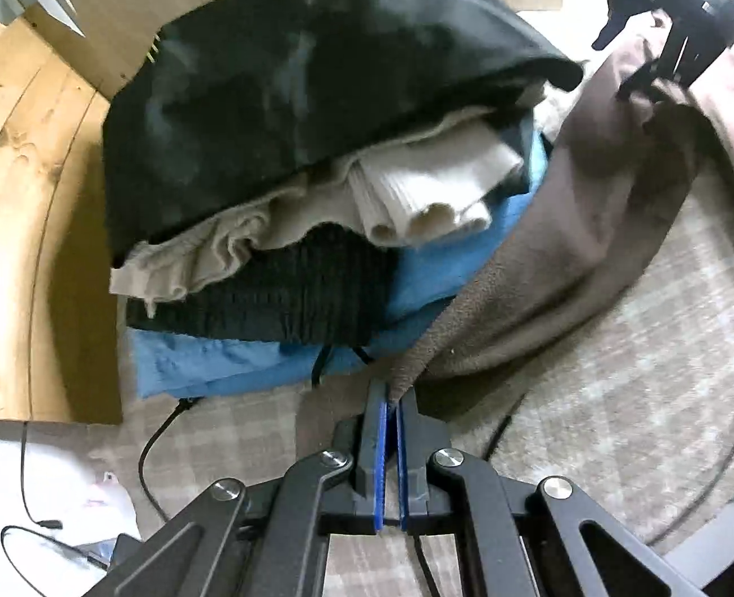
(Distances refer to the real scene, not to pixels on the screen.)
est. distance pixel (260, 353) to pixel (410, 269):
8.8 centimetres
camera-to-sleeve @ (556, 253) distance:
16.1 centimetres
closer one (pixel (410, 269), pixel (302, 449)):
pixel (410, 269)
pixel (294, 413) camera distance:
19.9 centimetres
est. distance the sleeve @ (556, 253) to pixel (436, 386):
9.7 centimetres
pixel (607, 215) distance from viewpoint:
17.6 centimetres
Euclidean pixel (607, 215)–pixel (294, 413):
23.0 centimetres
